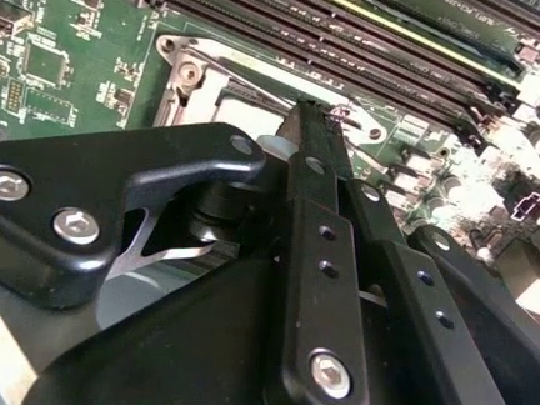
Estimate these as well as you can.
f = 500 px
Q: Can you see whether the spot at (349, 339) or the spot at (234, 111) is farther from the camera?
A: spot at (234, 111)
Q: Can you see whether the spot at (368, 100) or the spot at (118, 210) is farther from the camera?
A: spot at (368, 100)
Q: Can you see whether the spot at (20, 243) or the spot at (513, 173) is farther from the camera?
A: spot at (513, 173)
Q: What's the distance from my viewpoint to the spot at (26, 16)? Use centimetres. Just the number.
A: 18.7
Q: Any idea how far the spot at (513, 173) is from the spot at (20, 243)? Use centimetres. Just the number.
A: 21.0
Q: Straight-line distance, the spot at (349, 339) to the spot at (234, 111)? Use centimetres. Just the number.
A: 14.3
